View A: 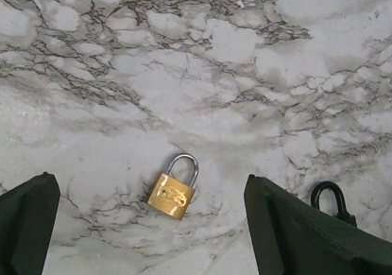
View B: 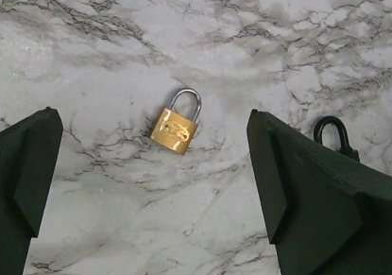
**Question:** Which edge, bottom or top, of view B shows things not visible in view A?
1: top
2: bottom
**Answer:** 2

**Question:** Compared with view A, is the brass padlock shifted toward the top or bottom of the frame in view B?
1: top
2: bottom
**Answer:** 1

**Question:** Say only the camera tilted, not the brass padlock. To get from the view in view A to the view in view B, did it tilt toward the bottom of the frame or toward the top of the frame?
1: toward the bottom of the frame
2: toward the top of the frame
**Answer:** 1

